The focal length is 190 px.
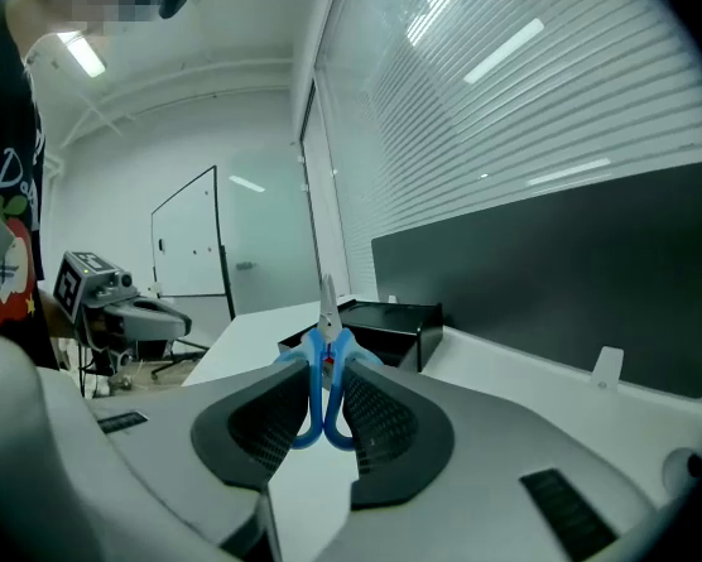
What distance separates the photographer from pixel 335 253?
1756mm

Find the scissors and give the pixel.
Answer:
[312,412]

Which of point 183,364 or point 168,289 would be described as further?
point 183,364

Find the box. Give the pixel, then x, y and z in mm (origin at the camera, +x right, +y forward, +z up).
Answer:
[386,322], at (70, 370, -81)

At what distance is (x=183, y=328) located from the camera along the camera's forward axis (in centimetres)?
16.9

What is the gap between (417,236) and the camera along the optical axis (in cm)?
45.9

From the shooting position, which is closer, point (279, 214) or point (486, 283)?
point (486, 283)

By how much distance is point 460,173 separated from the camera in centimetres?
34.1

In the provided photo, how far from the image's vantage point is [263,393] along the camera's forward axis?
0.066 meters

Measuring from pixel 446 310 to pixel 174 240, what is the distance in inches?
72.43

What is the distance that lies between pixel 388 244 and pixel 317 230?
1.376 meters

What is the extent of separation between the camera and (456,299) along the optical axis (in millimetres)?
384

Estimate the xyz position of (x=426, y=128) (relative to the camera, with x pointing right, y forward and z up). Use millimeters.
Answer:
(196, 375, 369)

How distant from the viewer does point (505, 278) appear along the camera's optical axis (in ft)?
0.904

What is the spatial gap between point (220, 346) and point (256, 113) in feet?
8.360

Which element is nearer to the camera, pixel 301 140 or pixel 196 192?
pixel 196 192

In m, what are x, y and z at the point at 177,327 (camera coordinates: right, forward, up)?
(-0.192, 0.163, -0.058)

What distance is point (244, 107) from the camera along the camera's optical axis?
1533 mm

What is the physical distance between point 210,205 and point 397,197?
3.841ft
